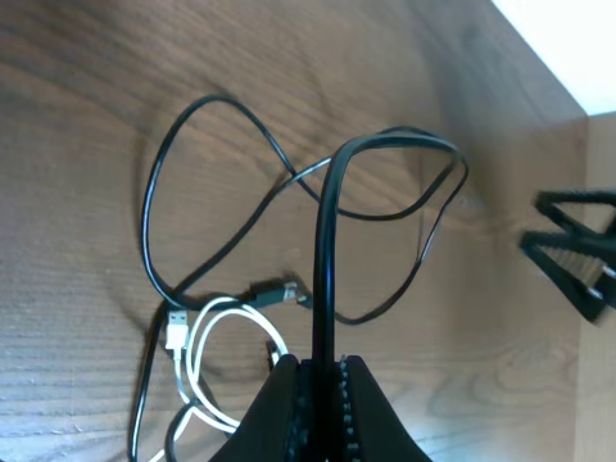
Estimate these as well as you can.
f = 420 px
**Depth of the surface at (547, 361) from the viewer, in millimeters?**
It's about 747 mm away.

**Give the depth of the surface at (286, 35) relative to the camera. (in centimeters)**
Depth: 34.6 cm.

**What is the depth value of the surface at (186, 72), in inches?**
The depth is 11.3 in.

